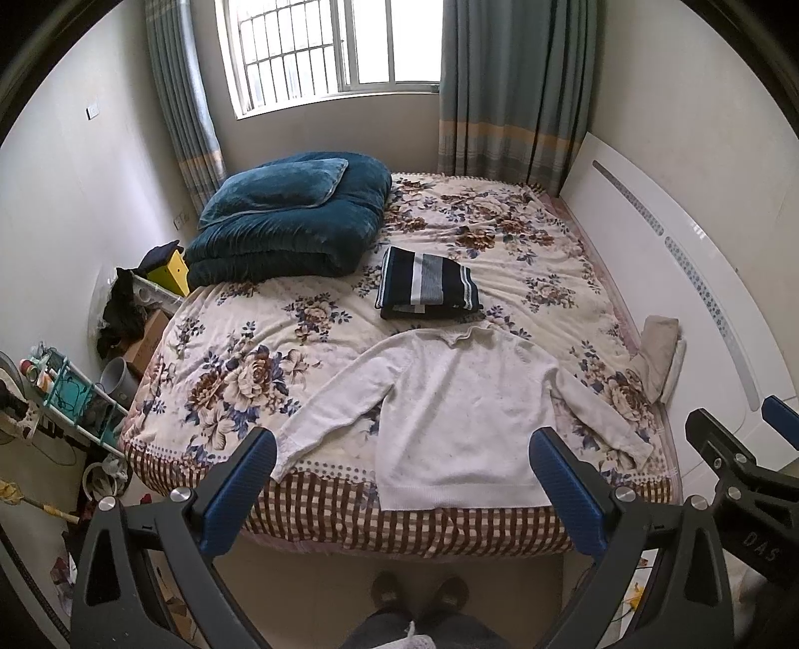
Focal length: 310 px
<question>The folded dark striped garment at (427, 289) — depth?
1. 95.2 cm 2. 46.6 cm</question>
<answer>1</answer>
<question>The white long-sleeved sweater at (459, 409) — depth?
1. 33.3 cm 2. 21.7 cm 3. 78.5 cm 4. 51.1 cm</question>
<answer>3</answer>
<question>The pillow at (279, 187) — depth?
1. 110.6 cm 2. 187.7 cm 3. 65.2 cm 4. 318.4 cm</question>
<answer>1</answer>
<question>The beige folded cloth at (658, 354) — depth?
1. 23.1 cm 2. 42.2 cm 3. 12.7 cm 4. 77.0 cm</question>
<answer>4</answer>
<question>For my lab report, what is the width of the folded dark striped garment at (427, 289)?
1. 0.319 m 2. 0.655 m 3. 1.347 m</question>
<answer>1</answer>
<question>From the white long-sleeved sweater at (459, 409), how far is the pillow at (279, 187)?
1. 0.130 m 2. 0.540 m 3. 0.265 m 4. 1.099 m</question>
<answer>4</answer>
